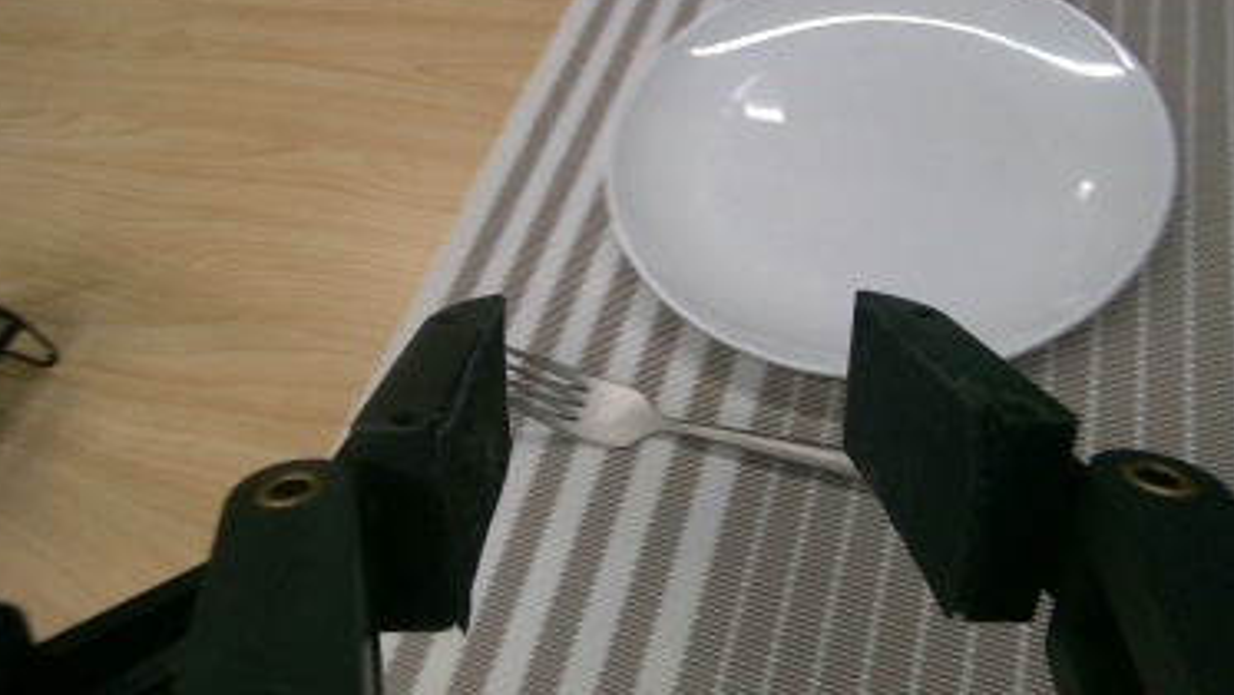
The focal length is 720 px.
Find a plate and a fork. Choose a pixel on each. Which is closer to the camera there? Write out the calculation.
Plate: at (891, 134), depth ≈ 28.9 cm
Fork: at (593, 408), depth ≈ 25.8 cm
Comparison: 25.8 < 28.9
Closer: fork
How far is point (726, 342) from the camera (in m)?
0.243
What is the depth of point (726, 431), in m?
0.245
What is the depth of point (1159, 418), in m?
0.220
